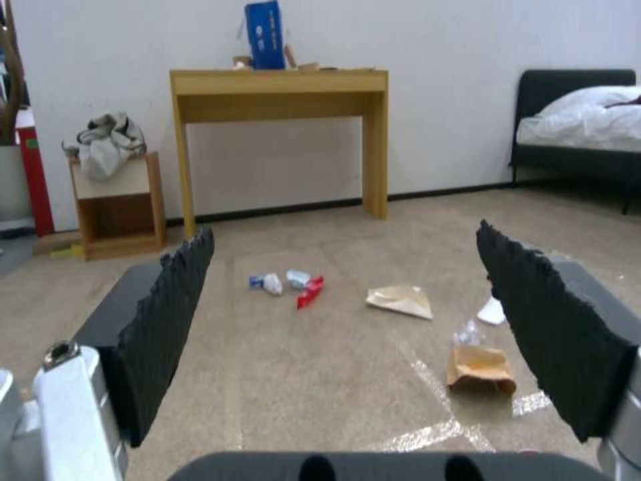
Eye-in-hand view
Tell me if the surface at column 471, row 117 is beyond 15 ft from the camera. No
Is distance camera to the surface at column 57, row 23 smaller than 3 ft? No
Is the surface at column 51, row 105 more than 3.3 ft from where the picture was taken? Yes
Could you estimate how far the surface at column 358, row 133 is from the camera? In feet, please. Looks like 8.7 ft.
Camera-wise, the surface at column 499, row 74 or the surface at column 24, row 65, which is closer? That's the surface at column 24, row 65.
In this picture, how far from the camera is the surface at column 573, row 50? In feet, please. I'd estimate 10.0 ft.
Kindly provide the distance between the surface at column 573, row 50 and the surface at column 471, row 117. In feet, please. Roughly 3.8 ft.
